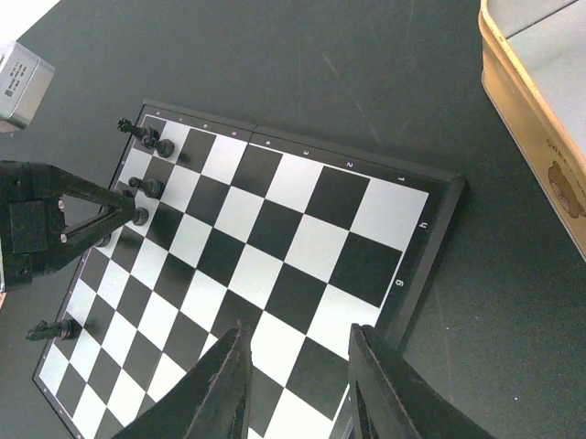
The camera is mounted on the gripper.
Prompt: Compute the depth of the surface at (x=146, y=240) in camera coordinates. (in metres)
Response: Maybe 0.282 metres.

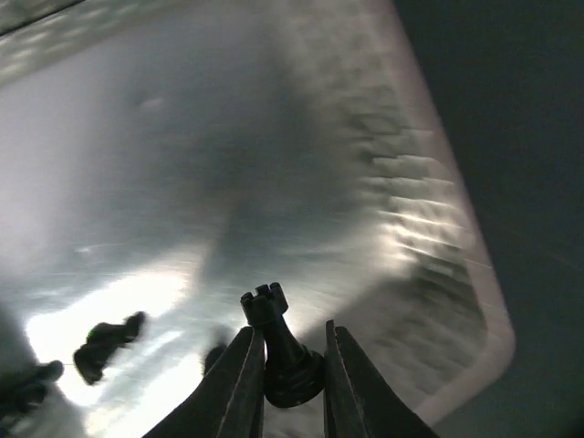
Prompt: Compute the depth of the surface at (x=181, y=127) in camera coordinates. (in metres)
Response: Maybe 0.135 metres.

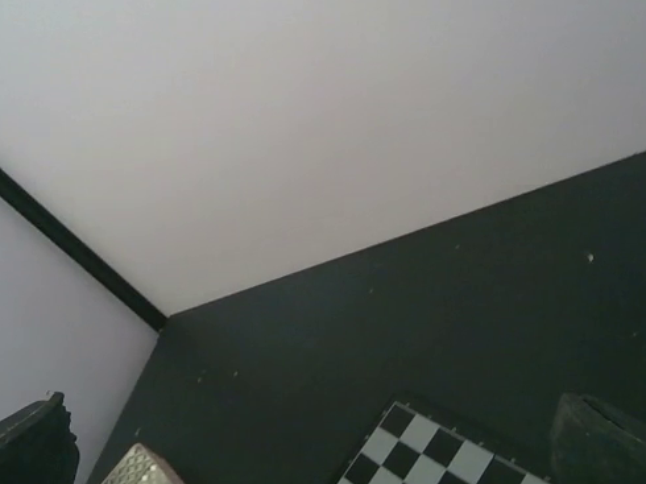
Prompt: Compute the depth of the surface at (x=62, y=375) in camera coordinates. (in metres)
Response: Maybe 0.916 metres.

